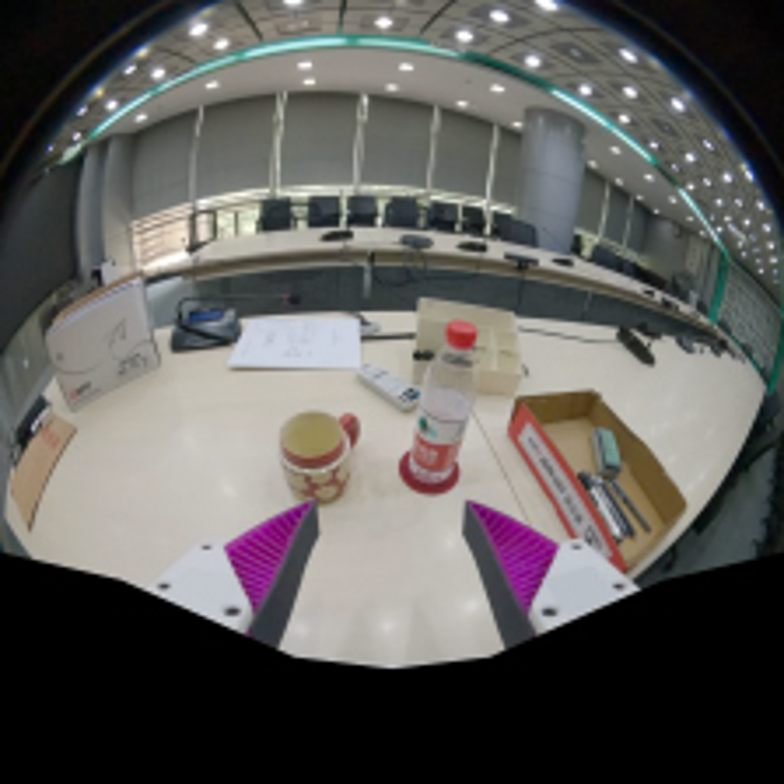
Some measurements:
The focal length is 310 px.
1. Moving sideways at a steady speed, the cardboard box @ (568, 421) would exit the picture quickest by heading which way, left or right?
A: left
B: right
B
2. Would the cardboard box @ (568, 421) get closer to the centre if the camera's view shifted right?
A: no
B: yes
B
